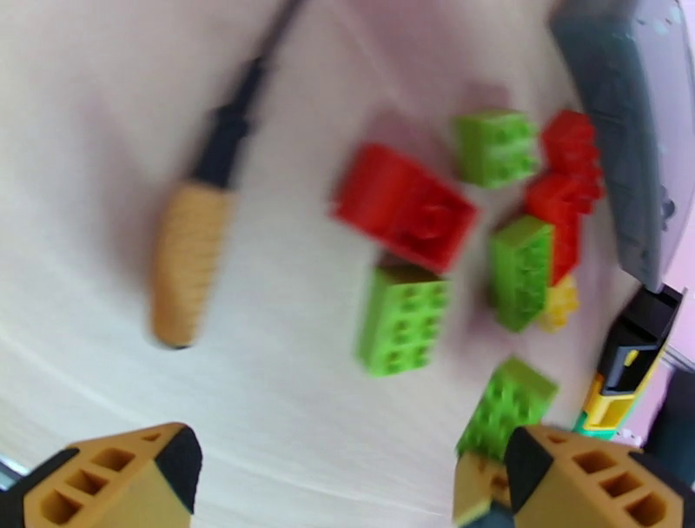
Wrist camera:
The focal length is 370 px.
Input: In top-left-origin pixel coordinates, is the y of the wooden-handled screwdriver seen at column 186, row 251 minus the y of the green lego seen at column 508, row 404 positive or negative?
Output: Negative
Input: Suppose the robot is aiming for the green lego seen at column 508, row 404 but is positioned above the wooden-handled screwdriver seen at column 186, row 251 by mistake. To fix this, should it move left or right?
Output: Right
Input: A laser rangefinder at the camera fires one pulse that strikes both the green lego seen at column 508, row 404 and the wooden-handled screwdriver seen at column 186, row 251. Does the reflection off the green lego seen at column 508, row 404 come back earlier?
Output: No
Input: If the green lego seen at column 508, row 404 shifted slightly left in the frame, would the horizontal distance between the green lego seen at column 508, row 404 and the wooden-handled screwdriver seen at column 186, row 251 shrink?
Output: Yes
